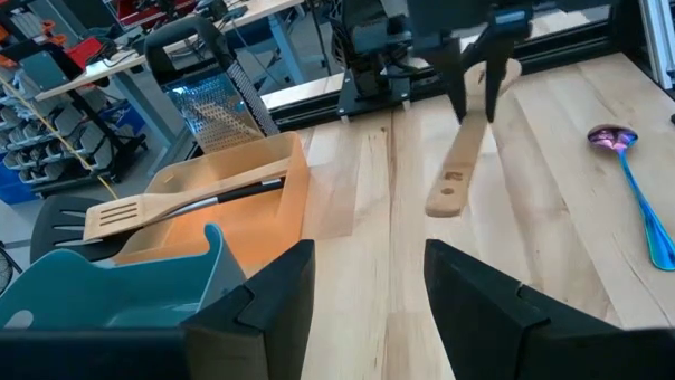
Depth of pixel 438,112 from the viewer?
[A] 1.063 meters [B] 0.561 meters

[B]

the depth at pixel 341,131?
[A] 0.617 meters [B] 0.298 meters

[A]

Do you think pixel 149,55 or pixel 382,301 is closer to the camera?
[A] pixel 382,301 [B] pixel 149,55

[A]

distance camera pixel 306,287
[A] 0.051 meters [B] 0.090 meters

[B]

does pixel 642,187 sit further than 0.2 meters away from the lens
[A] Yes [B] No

[A]

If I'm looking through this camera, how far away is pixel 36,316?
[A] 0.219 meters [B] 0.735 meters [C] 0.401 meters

[C]

